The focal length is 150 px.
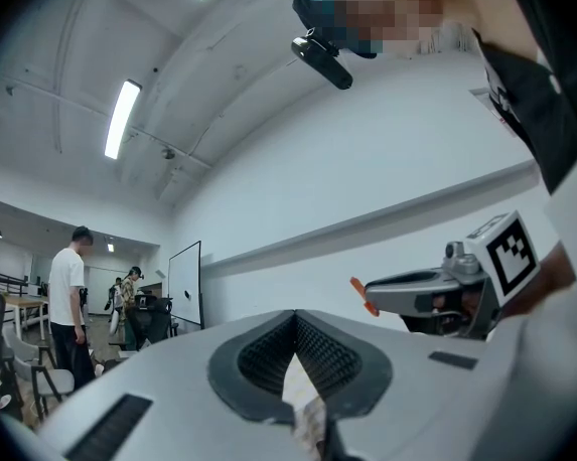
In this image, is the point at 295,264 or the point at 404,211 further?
the point at 295,264

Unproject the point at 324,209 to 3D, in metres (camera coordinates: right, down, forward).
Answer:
(0.248, -0.142, 1.018)

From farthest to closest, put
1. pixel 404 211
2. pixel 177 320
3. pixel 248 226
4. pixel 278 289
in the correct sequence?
pixel 177 320 → pixel 248 226 → pixel 278 289 → pixel 404 211

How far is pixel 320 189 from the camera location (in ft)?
3.525

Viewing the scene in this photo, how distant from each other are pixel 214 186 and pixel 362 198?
1937 millimetres

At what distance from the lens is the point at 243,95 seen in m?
1.343

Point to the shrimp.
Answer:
(362, 292)

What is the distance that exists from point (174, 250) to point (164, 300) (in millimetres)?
1618

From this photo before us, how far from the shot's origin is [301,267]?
118.4cm

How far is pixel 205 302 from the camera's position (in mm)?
1863

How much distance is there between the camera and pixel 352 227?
1.030 metres

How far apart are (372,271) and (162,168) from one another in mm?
3567

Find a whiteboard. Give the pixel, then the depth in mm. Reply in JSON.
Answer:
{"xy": [185, 283], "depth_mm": 1623}

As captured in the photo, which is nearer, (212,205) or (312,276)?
(312,276)

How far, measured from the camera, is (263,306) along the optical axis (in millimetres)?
1312

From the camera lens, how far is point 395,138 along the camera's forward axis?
846 millimetres

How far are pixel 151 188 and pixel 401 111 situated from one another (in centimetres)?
439.1

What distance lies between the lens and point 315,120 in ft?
4.196

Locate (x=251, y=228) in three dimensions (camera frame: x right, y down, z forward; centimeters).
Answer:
(-34.2, -1.4, 137.1)
